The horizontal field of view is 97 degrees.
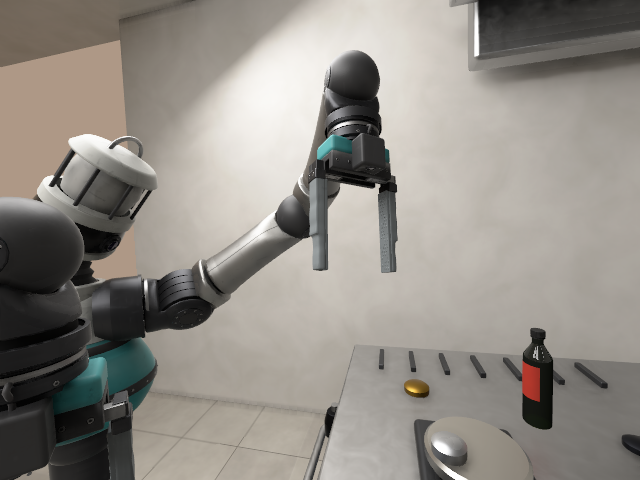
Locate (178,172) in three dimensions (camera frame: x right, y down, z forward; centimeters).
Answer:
(-110.4, -52.7, 223.0)

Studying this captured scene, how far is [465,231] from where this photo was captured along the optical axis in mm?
1777

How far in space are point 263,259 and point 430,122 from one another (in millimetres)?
1655

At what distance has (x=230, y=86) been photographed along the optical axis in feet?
6.831

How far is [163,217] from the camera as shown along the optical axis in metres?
2.289

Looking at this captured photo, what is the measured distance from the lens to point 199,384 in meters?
2.311

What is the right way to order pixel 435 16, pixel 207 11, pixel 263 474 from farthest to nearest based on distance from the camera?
pixel 207 11
pixel 435 16
pixel 263 474

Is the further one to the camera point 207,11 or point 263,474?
point 207,11

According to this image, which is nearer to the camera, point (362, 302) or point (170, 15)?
point (362, 302)

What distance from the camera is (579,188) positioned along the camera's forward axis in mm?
1623

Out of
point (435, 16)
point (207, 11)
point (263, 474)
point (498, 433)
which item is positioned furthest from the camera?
point (207, 11)

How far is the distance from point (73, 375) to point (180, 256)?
228.6 centimetres

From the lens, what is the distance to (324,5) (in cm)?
188.9

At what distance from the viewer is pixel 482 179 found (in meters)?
1.736

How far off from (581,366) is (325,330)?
4.622ft

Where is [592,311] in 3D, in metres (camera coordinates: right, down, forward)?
(1.569, 0.412, 1.647)

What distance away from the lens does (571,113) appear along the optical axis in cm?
161.0

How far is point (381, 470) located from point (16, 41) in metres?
4.008

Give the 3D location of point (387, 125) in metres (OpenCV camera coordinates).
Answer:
(0.435, -0.739, 1.845)

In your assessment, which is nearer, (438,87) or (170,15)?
(438,87)

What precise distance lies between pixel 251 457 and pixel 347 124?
2038 mm

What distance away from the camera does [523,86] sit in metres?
1.655

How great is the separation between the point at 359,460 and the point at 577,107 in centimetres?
207.7
